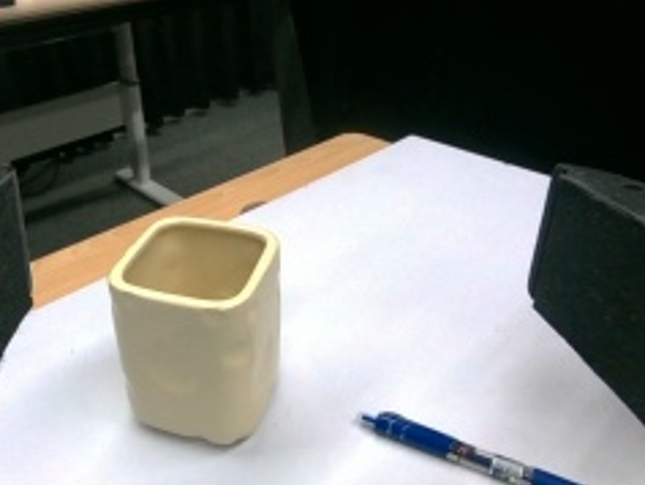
Guess how far the cup at pixel <197, 328> is from the lens. No need to be exact.
29cm.
how far apart the cup at pixel <197, 328> and the pen at pixel <493, 464>
No need to be exact.
18cm.
Which object has the greater depth, the spot at pixel <107, 407> or the spot at pixel <488, 72>?
The spot at pixel <488, 72>.
Given 200cm, is the spot at pixel <36, 4> nearer the camera than that? (yes/no)
Yes.
Give me the range from the camera to the pen at pixel <493, 464>. No need to be exact.
34cm.
